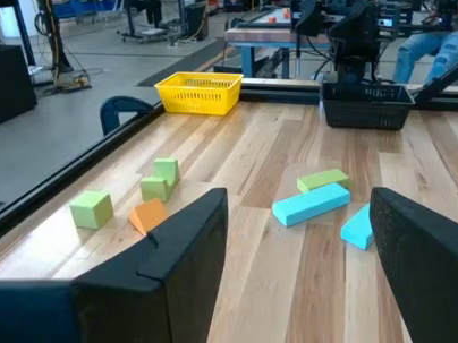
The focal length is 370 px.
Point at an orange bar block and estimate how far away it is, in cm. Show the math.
Location: (149, 214)
Endpoints: (133, 226), (162, 204)
Size in the image = sqrt((162 - 133)^2 + (226 - 204)^2) = 36 px
True size ≈ 3.7 cm
Distance from the camera = focal length * true size / size in the image = 370 * 3.7 / 36 = 38.0 cm
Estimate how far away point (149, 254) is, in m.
0.066
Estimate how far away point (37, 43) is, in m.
3.927
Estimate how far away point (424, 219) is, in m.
0.082
